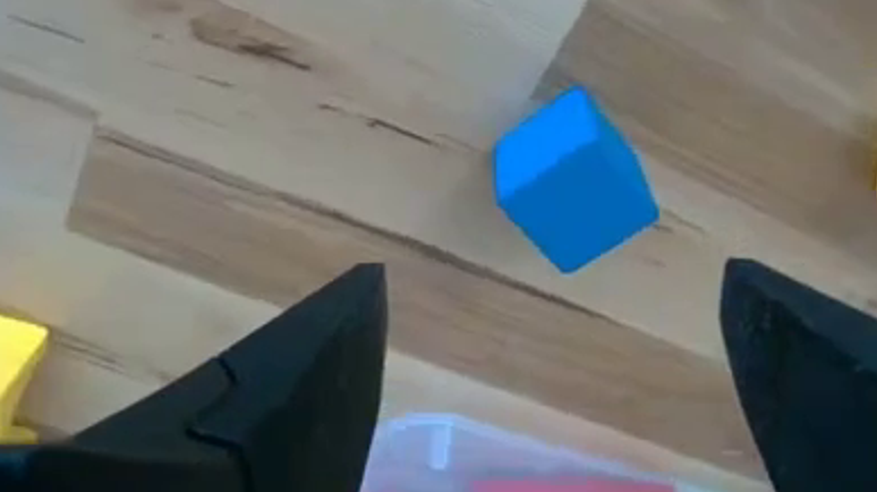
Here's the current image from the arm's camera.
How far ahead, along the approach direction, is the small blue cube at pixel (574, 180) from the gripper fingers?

Around 6.8 centimetres.

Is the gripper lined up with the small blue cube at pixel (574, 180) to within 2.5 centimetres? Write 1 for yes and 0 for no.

1

